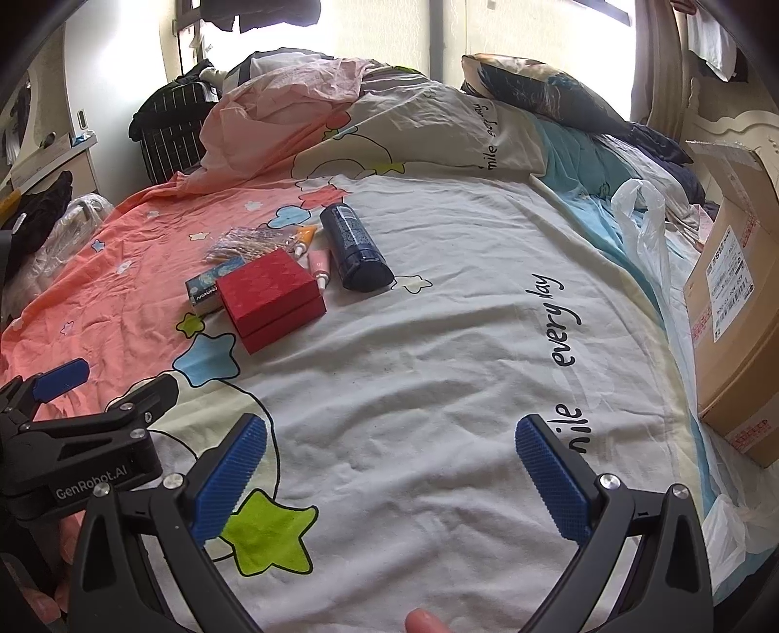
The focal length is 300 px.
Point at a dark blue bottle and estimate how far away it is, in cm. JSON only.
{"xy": [363, 271], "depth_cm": 23.5}
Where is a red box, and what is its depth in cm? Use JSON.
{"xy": [268, 297], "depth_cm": 19.7}
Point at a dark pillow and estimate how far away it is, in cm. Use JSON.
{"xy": [574, 110], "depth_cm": 41.3}
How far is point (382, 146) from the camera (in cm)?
44.7
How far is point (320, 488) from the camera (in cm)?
14.4
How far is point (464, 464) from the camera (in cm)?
14.8
